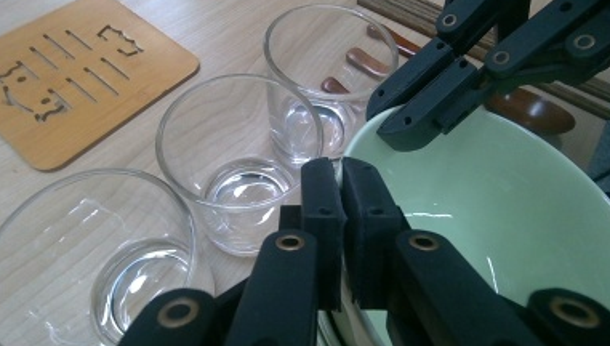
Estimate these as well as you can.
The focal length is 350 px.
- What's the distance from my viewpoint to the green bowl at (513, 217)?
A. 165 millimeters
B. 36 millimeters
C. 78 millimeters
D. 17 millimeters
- A
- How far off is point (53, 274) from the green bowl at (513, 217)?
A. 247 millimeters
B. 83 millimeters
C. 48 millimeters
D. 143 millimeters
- A
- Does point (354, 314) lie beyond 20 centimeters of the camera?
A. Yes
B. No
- B
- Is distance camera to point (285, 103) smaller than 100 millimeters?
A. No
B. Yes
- A
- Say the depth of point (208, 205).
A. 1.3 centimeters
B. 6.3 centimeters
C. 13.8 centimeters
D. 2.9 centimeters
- C
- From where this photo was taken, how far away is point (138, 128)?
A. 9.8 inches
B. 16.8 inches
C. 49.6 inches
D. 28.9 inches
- A
